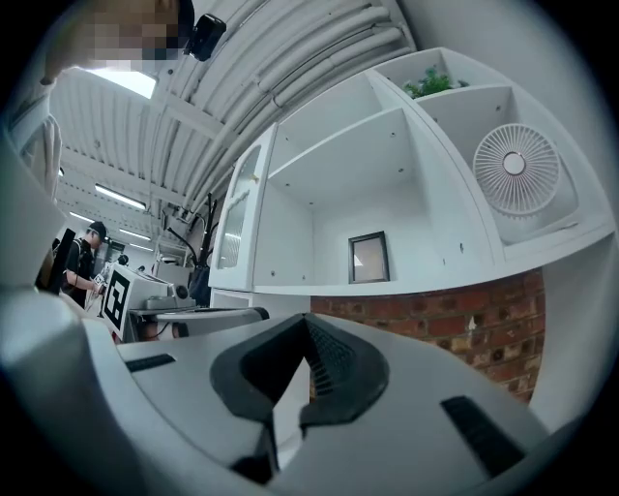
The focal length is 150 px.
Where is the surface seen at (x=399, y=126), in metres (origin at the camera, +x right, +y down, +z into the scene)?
(0.193, -0.252, 0.229)

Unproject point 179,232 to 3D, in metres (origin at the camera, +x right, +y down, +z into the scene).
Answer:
(-3.442, -0.349, 3.141)

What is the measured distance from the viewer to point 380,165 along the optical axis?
1.123 feet

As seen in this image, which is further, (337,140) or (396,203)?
(396,203)

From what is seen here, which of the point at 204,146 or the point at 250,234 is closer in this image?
the point at 250,234

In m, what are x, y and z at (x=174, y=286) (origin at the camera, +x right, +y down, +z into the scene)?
(-0.164, 0.050, 0.138)

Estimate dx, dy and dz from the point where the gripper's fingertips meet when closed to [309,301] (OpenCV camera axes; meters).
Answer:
(0.011, 0.137, 0.365)

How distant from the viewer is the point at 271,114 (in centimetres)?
92.4

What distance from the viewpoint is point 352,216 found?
48.1 centimetres

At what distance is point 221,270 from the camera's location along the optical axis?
41.5cm

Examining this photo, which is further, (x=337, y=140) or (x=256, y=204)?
(x=256, y=204)

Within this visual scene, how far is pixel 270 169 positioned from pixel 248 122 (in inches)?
52.54

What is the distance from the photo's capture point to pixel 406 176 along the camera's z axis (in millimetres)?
368

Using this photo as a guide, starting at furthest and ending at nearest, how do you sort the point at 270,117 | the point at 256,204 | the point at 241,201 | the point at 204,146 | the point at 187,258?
the point at 187,258
the point at 204,146
the point at 270,117
the point at 241,201
the point at 256,204

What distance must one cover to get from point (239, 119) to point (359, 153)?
4.037 ft

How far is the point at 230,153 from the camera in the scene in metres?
1.229

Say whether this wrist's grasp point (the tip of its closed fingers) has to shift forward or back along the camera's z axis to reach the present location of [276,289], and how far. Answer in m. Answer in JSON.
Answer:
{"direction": "forward", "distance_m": 0.169}

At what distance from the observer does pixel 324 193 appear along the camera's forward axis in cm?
47.2

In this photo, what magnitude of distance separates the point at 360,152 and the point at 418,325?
1.610 ft

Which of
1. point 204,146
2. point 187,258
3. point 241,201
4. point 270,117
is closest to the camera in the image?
point 241,201

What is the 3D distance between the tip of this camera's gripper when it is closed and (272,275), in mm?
278

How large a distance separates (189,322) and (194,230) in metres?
3.482

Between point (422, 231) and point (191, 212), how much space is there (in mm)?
3161

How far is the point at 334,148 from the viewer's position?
30.6 centimetres

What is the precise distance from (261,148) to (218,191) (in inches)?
70.60

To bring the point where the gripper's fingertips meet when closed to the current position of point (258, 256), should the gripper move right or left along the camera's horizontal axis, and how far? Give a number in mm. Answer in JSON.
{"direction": "left", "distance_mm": 115}

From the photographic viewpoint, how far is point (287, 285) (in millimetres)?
405
